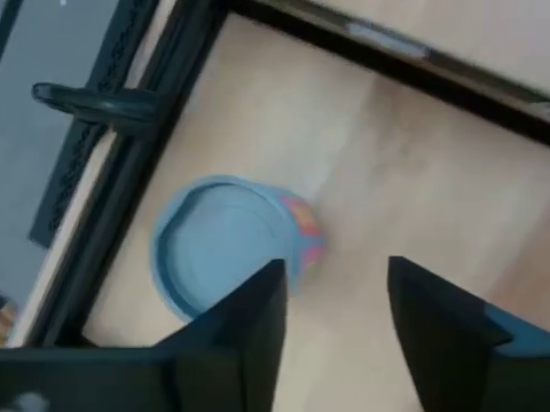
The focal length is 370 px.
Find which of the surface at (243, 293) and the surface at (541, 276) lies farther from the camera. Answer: the surface at (541, 276)
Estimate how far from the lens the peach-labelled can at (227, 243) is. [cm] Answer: 17.2 centimeters
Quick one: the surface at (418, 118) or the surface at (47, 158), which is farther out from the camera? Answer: the surface at (47, 158)
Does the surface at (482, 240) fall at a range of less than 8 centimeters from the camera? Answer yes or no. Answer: no
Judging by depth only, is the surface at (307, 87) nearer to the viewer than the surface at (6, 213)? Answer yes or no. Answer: yes
